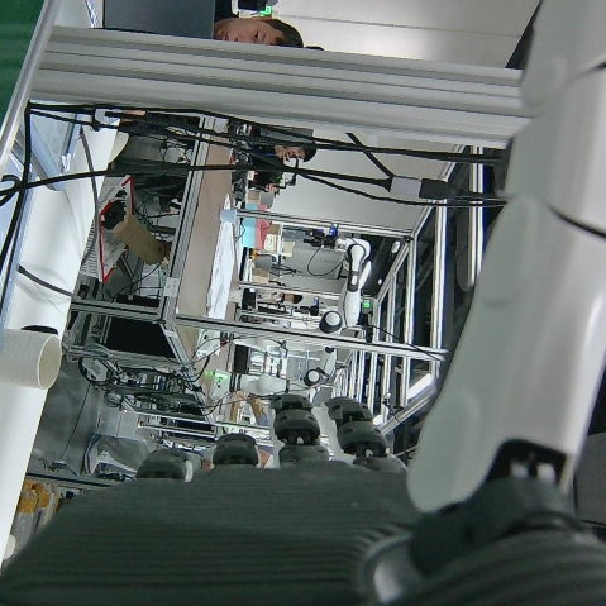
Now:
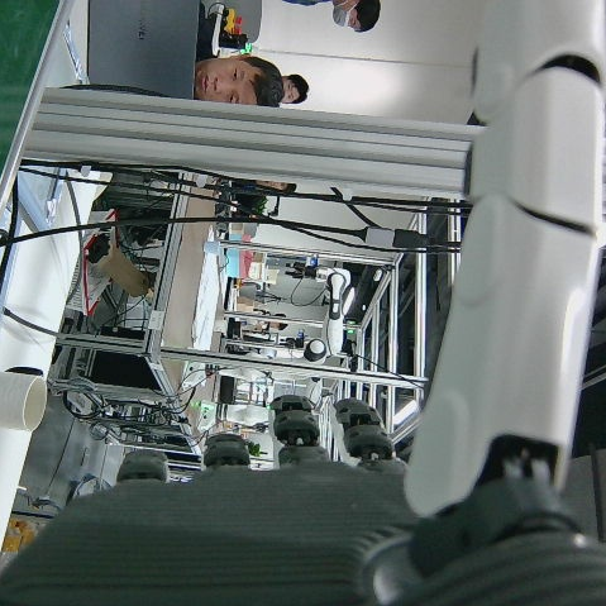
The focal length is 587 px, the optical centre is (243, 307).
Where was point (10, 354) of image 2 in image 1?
[25, 313]
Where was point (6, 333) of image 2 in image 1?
[21, 291]
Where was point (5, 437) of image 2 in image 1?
[20, 395]
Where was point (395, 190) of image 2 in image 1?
[422, 137]
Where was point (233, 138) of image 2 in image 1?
[253, 81]
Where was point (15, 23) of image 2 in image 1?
out of view
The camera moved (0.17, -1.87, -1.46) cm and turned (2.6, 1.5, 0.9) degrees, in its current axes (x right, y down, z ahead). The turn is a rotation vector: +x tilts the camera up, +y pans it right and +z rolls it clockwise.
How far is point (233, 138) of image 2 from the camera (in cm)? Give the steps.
Match in image 1: (253, 81)
Lens distortion: small
Without the rotation = (253, 81) rotated by (-2.6, -1.5, -0.9) degrees = (234, 111)
Shift in y = 111 - 138 = -27 px
Pixels from centre = 111 - 307 = -196 px
Depth = (focal length · move down - pixels from centre · move ahead) / shift = (587 · (-1.87) - (-196) · (-1.46)) / (-27) = (-1097.69 - 286.16) / (-27) = -1383.85 / (-27) = 51.3 cm
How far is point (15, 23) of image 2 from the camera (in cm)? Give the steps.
Match in image 1: out of view, so can't triangulate
Depth ≈ 32.8 cm
